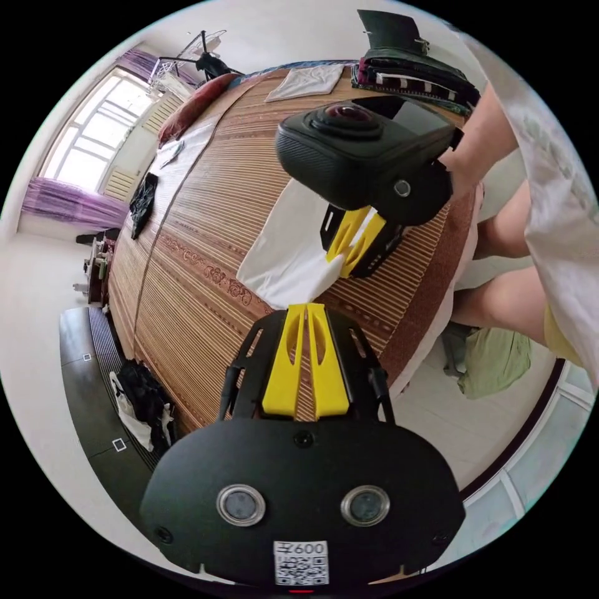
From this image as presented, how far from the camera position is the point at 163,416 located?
587 mm

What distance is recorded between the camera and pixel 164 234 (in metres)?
0.705

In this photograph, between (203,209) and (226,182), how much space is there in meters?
0.150

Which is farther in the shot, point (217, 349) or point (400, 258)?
point (217, 349)

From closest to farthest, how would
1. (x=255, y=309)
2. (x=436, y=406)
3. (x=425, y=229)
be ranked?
(x=425, y=229) → (x=255, y=309) → (x=436, y=406)

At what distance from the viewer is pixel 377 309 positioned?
0.394 m

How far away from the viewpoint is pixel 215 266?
1.876ft

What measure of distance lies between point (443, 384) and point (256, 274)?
1.352 meters

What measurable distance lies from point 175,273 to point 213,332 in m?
0.362

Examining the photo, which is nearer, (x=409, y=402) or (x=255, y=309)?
(x=255, y=309)

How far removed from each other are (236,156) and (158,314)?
0.835 metres

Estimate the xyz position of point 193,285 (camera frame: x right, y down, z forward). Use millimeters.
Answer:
(-432, -81, 613)

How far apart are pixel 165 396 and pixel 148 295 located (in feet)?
1.856

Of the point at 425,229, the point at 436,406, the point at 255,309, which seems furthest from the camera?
the point at 436,406

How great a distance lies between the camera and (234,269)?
54.1cm

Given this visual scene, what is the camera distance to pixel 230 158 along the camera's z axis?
22.06 inches

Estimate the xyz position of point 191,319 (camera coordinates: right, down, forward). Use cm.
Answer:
(-44.9, 5.5, 62.0)

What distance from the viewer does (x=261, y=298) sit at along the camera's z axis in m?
0.493

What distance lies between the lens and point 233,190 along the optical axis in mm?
548

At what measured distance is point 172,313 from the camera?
2.193ft

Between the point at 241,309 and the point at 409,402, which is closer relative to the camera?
the point at 241,309

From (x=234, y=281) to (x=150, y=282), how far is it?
653 mm

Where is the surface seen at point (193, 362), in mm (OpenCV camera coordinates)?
(-453, 231, 623)
